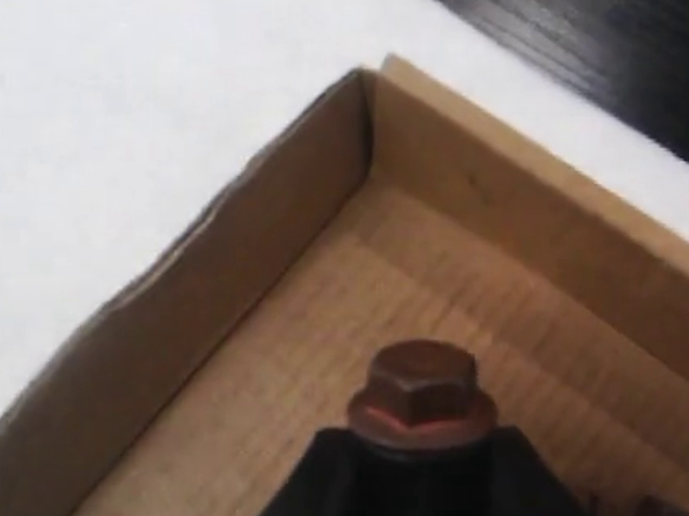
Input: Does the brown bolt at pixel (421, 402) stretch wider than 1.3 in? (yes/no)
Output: No
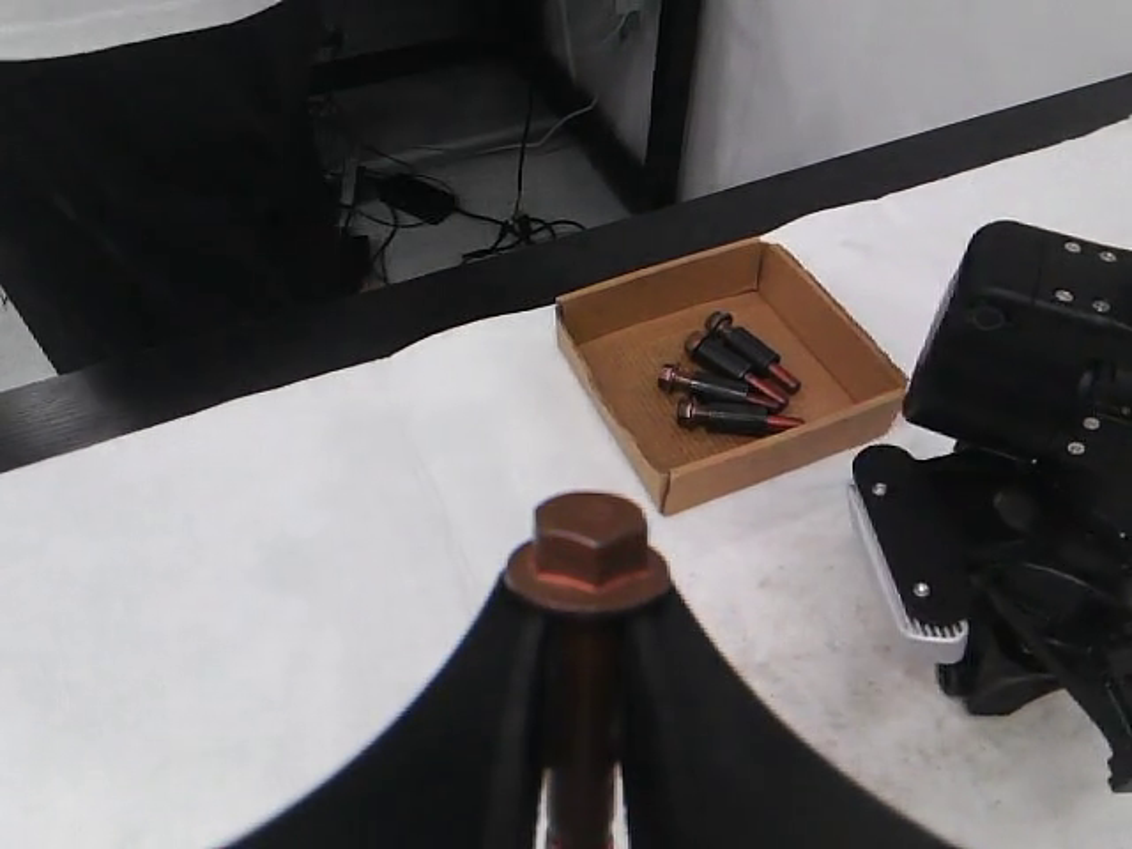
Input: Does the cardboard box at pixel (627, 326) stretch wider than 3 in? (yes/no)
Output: Yes
